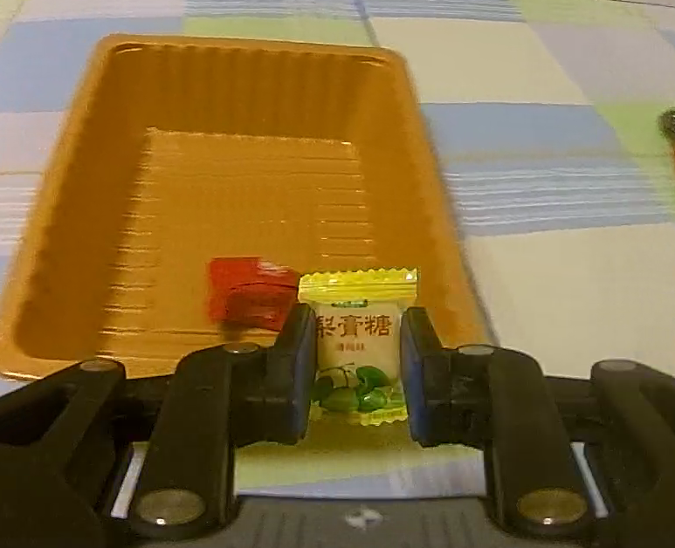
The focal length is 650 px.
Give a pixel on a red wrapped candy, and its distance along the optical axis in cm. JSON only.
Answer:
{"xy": [249, 291], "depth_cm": 33.2}

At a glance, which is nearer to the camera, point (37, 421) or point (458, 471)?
point (37, 421)

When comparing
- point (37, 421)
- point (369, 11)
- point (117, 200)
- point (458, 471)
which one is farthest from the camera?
point (369, 11)

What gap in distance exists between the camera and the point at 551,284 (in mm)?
387

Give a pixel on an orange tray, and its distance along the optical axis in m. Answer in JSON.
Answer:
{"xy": [135, 99], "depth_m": 0.421}

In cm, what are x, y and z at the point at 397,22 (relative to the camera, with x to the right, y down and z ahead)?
(5.7, -23.8, 58.7)

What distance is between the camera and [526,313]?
0.371 metres

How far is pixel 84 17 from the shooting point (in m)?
0.541

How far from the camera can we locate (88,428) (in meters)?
0.082

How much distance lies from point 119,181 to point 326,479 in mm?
219

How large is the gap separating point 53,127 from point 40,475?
16.82 inches

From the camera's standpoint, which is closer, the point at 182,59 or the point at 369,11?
the point at 182,59

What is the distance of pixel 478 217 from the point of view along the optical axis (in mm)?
420

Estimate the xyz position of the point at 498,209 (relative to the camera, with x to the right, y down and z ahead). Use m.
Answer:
(0.107, -0.041, 0.426)

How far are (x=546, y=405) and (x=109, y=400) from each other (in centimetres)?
6.2

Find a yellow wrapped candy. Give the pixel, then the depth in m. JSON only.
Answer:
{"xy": [360, 344], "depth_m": 0.148}

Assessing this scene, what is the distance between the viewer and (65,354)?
293mm

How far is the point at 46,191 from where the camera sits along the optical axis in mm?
306

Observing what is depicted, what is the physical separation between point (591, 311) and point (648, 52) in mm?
376

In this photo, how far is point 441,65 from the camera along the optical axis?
541 millimetres
